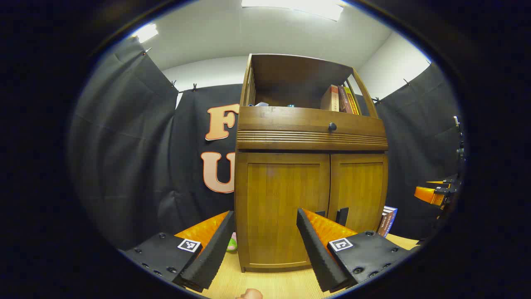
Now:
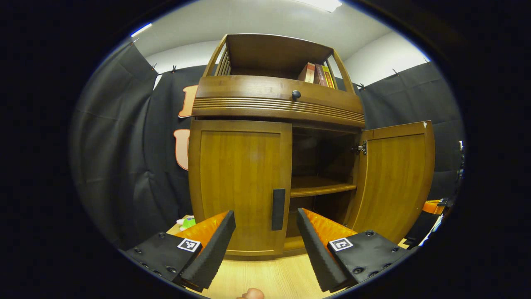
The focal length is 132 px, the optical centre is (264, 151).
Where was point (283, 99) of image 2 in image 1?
[321, 131]
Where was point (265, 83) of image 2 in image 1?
[302, 115]
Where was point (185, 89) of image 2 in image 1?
[209, 111]
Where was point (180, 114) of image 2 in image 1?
[207, 137]
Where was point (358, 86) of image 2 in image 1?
[374, 100]
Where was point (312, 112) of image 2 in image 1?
[346, 142]
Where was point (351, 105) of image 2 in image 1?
[376, 130]
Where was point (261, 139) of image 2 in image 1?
[304, 170]
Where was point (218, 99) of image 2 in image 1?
[262, 132]
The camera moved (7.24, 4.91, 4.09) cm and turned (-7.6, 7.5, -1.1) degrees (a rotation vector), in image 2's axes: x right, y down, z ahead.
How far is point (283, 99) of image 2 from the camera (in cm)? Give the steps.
Same point in image 1: (321, 131)
Lens distortion: too large to triangulate
Depth by eye ≈ 34.9 cm
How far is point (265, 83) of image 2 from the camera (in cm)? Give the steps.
Same point in image 1: (302, 115)
Lens distortion: too large to triangulate
Depth by eye ≈ 34.7 cm
